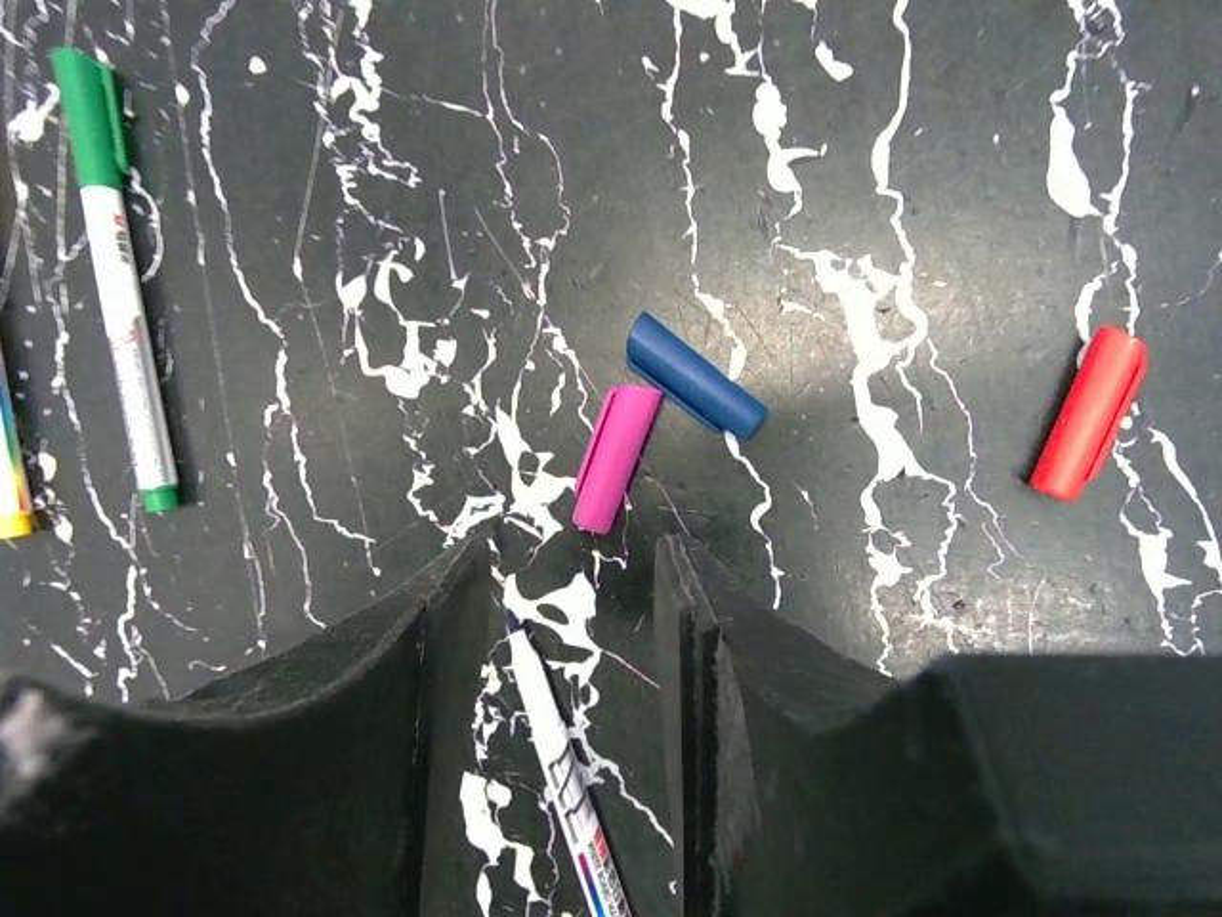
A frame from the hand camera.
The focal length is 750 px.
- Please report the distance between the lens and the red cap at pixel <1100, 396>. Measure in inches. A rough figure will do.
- That's 7 in.
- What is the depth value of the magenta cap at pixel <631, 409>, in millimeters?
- 198 mm.
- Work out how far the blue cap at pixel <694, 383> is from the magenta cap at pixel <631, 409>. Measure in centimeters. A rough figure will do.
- It comes to 2 cm.
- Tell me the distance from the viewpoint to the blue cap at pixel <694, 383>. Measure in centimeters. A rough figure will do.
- About 20 cm from the camera.
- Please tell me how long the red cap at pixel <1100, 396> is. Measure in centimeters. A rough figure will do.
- I make the red cap at pixel <1100, 396> about 4 cm.
